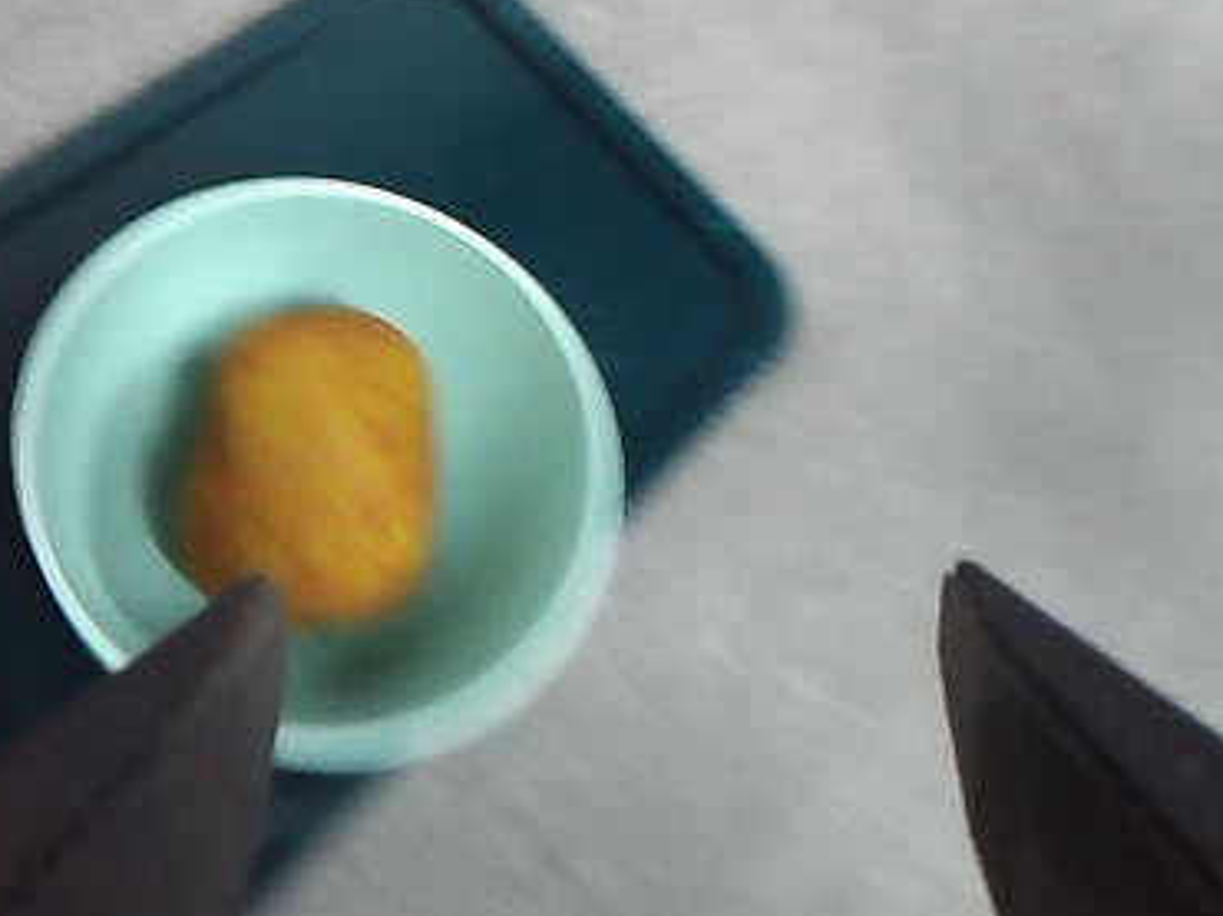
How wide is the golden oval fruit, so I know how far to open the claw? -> Maybe 2.2 inches.
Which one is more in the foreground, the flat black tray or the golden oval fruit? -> The golden oval fruit is closest.
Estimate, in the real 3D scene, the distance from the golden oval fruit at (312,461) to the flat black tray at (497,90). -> Best guess: 5.9 inches.
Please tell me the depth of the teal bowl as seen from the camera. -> The camera is 13.9 inches from the teal bowl.
